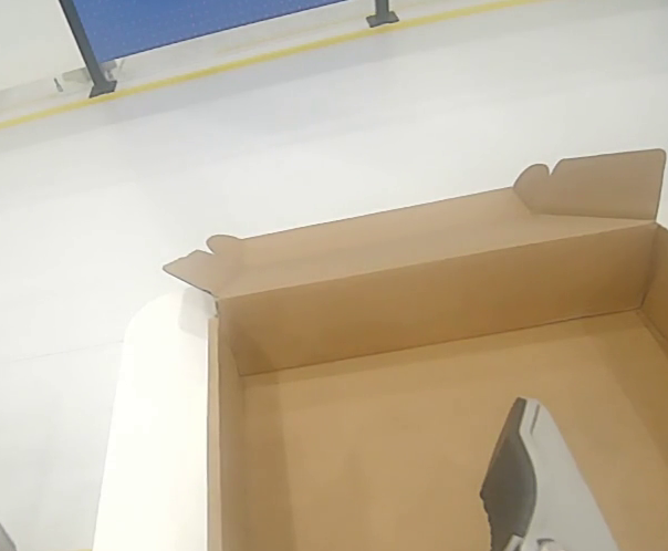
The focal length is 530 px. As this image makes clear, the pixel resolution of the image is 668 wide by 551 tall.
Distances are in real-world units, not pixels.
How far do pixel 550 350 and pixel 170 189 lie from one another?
196.5 centimetres

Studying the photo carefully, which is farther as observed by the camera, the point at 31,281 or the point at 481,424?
the point at 31,281

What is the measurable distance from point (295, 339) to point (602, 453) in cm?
21.4

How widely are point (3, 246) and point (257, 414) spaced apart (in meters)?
2.078

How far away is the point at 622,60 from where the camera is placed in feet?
7.996

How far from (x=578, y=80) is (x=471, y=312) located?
225.5cm

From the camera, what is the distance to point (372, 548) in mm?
296

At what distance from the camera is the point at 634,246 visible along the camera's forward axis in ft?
1.308

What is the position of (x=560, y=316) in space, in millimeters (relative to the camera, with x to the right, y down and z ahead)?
(166, 32, 416)

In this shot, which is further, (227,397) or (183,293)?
(183,293)

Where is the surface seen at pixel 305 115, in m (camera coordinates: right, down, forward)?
(-0.129, -0.683, 2.456)

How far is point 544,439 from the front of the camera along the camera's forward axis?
10.4 centimetres

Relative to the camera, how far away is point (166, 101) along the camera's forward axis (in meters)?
2.801

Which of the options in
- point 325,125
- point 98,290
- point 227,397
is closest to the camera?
point 227,397

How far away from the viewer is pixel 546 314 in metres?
0.414

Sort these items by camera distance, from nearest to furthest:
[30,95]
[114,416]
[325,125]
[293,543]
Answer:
[293,543] → [114,416] → [325,125] → [30,95]

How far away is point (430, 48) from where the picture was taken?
278.9cm

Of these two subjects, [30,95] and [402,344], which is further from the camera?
[30,95]

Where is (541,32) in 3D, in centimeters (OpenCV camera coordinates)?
(92.6, -108.1, 273.7)

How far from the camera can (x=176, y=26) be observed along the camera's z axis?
2.945m

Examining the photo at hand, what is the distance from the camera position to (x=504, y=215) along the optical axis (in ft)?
1.966

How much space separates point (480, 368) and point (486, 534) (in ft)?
0.411

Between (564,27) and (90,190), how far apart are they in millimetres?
2262
